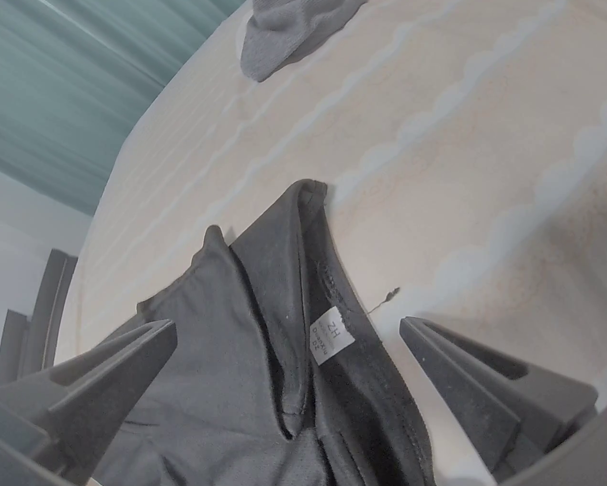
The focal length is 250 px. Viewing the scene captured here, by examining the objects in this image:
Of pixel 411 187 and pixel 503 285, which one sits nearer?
pixel 503 285

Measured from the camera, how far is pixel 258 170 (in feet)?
0.667

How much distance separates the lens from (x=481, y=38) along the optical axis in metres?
0.108

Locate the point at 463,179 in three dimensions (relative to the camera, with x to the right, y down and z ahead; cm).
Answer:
(7.7, -2.8, 10.5)

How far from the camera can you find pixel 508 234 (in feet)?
0.289

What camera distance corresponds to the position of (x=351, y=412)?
9.5cm

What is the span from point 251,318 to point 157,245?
0.218m

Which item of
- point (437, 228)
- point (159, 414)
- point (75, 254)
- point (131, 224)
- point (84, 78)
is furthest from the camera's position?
point (75, 254)

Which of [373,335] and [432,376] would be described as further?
[373,335]

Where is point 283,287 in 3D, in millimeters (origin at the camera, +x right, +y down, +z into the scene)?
(-10, 23, 126)

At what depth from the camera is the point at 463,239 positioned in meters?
0.099

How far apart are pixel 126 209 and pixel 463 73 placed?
0.595 m

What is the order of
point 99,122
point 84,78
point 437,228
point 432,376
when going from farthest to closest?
point 99,122 → point 84,78 → point 437,228 → point 432,376

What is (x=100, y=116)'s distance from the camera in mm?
1215

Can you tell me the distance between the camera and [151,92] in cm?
120.7

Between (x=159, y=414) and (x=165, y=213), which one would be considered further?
(x=165, y=213)

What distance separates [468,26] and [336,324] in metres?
0.210

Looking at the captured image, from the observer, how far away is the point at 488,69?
10.4 cm

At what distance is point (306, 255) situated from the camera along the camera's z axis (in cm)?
13.3

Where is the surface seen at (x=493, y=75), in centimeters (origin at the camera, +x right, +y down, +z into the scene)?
(11.1, -8.8, 10.1)

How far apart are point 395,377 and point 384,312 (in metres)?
0.029

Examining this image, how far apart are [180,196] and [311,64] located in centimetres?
22.1

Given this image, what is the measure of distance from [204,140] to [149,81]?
4.679 feet
